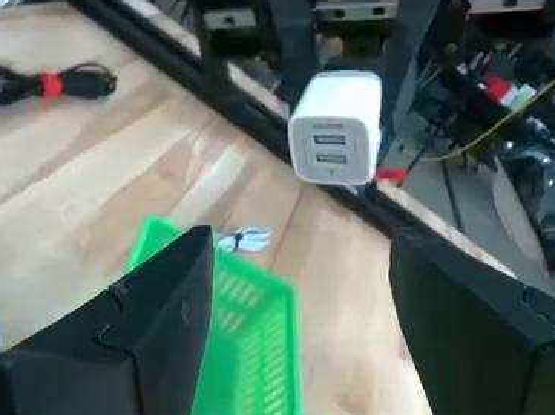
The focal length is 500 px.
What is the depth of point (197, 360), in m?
0.089
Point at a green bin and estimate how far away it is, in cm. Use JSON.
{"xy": [247, 414], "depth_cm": 29.0}
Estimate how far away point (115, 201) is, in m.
0.390
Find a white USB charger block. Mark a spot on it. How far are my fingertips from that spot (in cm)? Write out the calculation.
Where the fingertips would meet: pixel (312, 251), depth ~ 10.9 cm
White USB charger block: pixel (333, 124), depth ~ 17.8 cm
Forward = object depth - fingertip depth = 17.8 - 10.9 = 6.9 cm
Right of the fingertips ~ 1.4 cm
Down from the fingertips ~ -3.3 cm
Straight-line distance = sqrt(forward**2 + right**2 + down**2) = sqrt(6.9**2 + 1.4**2 + (-3.3)**2) = 7.8 cm
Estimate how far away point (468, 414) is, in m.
0.075
